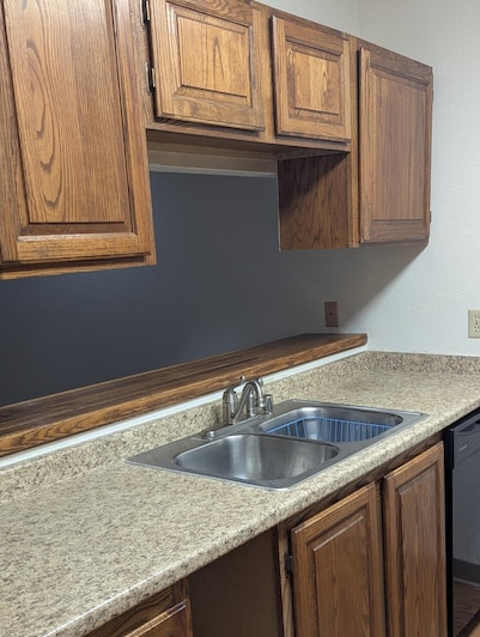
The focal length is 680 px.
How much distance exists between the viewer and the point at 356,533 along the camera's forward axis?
1650 mm

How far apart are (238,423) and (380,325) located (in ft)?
3.42

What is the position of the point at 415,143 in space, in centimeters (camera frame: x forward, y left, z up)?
(254, -64, 63)

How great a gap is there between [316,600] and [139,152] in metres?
1.09

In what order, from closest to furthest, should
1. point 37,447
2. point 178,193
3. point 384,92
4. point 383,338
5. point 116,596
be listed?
point 116,596, point 37,447, point 384,92, point 383,338, point 178,193

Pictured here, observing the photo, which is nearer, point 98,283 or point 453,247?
point 453,247

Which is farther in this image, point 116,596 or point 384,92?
point 384,92

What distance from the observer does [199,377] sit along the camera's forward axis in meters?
2.13

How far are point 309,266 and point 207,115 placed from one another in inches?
53.9

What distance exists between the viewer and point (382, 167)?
2358mm

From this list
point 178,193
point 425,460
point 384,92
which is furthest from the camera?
point 178,193

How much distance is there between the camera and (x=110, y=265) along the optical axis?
60.5 inches

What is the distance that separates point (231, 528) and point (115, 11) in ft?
3.61

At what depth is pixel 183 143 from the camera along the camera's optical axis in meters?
1.96

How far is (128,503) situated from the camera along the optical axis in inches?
58.3

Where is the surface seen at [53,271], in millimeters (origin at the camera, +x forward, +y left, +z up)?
(1432, 387, 96)

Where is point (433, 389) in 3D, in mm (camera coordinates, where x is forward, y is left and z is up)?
(2395, -694, -256)

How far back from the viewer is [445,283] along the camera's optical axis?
2.68 metres

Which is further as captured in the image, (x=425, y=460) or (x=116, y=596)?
(x=425, y=460)

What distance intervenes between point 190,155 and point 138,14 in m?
0.70

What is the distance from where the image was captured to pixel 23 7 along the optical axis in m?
1.35

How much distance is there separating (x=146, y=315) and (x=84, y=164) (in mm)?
2303

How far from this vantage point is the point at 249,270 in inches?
125
